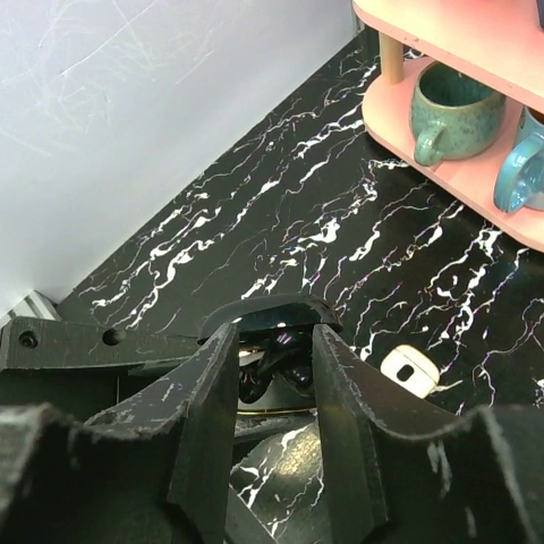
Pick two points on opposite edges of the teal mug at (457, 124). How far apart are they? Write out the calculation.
Real span ≈ 10.3 cm
Opposite edges: (410, 105), (495, 139)
Span in the image = sqrt((495 - 410)^2 + (139 - 105)^2) = 92 px
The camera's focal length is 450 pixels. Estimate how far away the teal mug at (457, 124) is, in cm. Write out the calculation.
Distance from the camera = focal length * real span / span in the image = 450 * 10.3 / 92 = 50.4 cm
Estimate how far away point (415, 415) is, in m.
0.073
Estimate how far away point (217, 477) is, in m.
0.106
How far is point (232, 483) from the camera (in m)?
0.449
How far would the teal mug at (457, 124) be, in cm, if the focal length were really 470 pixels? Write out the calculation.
Distance from the camera = focal length * real span / span in the image = 470 * 10.3 / 92 = 52.6 cm
